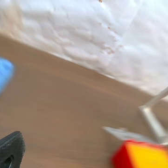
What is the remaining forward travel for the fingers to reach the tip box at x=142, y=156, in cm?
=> Around 13.3 cm
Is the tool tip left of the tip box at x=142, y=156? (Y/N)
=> Y
